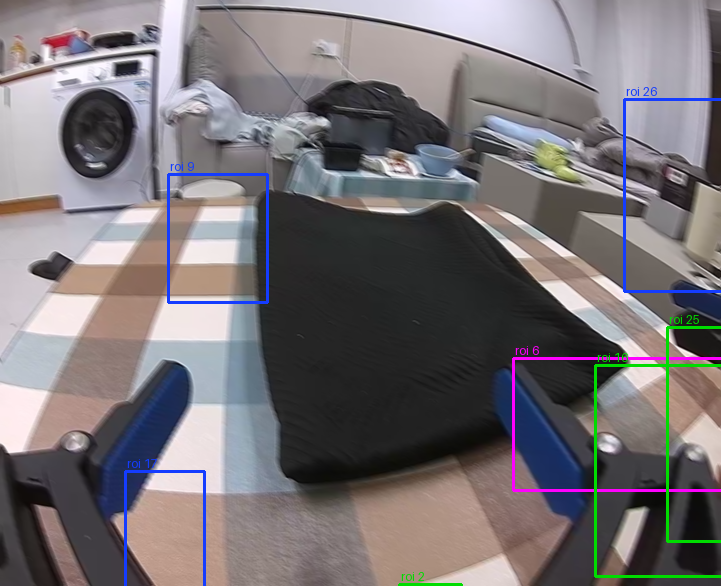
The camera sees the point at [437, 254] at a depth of 41.0 centimetres.
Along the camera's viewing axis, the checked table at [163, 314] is 27.2 centimetres out.
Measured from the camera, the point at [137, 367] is 21.6 centimetres away.
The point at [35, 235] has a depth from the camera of 126.9 centimetres.
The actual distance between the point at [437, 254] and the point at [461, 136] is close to 265.8 centimetres.
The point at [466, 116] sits 257.7 centimetres from the camera.
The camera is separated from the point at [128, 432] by 7.1 centimetres.
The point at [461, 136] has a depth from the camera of 265.8 centimetres.
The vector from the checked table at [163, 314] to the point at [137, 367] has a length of 6.7 centimetres.
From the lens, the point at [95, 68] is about 122.3 centimetres away.
